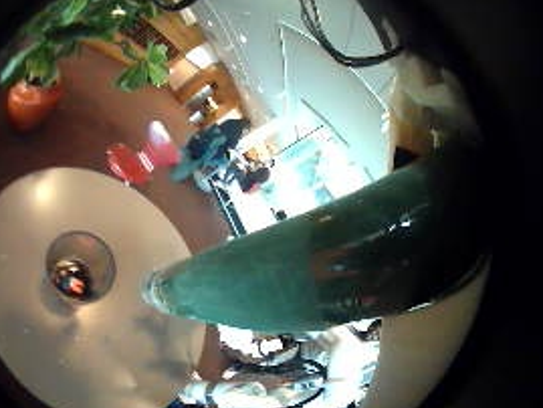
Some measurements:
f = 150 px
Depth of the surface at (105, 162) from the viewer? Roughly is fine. The surface at (105, 162) is at a depth of 3 feet.
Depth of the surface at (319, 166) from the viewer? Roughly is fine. The surface at (319, 166) is at a depth of 14 feet.
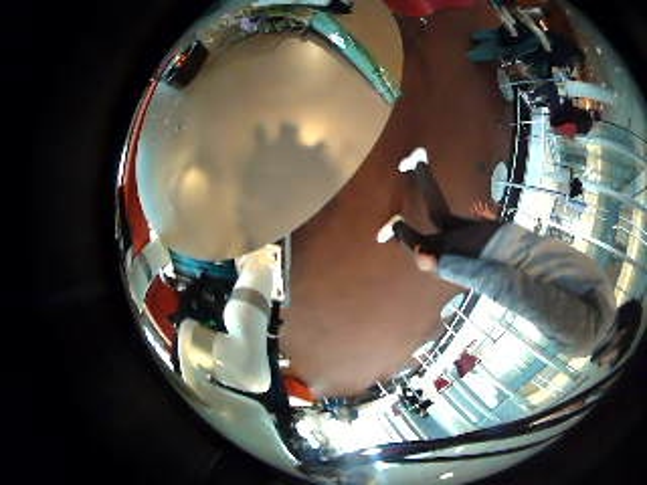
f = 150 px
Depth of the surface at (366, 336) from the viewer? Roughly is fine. The surface at (366, 336) is at a depth of 5 feet.
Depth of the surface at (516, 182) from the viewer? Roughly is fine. The surface at (516, 182) is at a depth of 7 feet.
